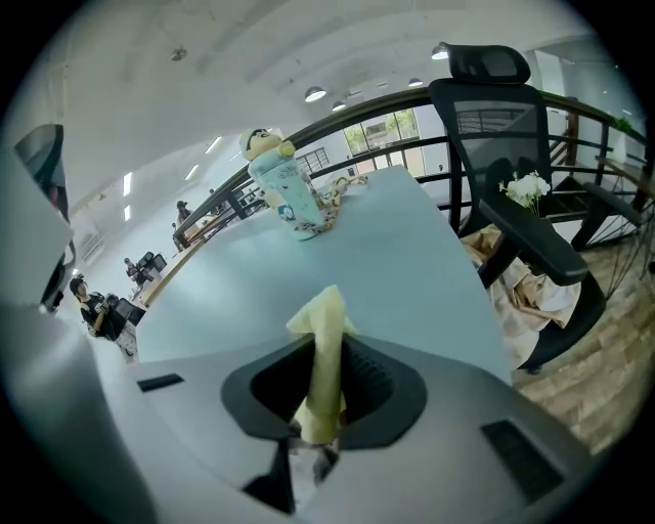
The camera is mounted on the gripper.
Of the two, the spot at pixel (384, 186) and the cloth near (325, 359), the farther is the spot at pixel (384, 186).
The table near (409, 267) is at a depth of 159 millimeters.
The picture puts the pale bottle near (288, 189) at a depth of 233 millimeters.
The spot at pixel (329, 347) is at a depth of 89 millimeters.
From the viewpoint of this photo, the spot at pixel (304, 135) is 635 millimeters away.
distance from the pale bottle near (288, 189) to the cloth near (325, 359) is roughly 235 millimeters
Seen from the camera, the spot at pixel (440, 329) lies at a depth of 101 millimeters.
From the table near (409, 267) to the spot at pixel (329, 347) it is 123 millimeters.
